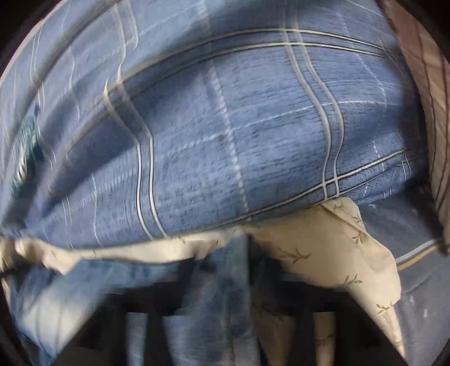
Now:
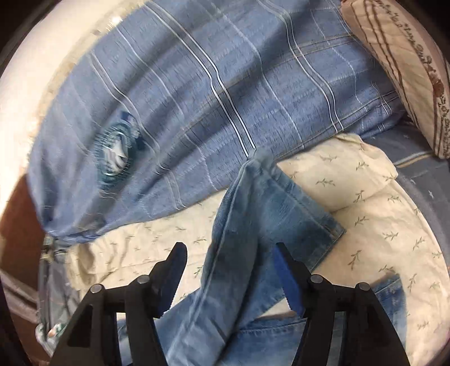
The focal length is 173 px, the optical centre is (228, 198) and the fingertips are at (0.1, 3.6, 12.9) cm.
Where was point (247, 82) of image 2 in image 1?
[172, 73]
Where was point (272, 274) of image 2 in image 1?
out of view
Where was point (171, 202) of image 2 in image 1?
[65, 238]
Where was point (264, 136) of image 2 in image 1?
[173, 186]
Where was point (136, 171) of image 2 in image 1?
[40, 184]
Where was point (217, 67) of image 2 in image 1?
[139, 43]
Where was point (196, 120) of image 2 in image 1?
[77, 137]
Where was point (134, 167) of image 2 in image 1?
[37, 179]
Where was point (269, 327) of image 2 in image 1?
out of view
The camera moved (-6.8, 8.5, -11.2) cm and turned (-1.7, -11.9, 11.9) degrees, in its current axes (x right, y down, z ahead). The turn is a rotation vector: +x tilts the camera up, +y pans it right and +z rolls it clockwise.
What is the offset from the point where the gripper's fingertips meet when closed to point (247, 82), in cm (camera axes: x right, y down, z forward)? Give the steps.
Same point in image 1: (172, 73)
Lens distortion: too large to triangulate
Depth ≈ 21.7 cm
Right of the camera ≈ 2.8 cm
Down from the camera ≈ -17.4 cm
Offset = (right, down, depth) − fingertips = (2.8, -17.4, 21.7) − (0.1, 3.6, 12.9) = (2.7, -21.0, 8.8) cm
If I closed now, would that point be between the fingertips? no
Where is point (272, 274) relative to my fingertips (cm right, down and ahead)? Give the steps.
Same point in image 1: out of view, so can't triangulate
Depth ≈ 18.0 cm
Right of the camera ≈ 5.1 cm
Down from the camera ≈ 8.6 cm
Offset = (right, down, depth) − fingertips = (5.1, 8.6, 18.0) − (0.1, 3.6, 12.9) = (5.0, 5.0, 5.1) cm
If I closed now, would that point be between the fingertips? no
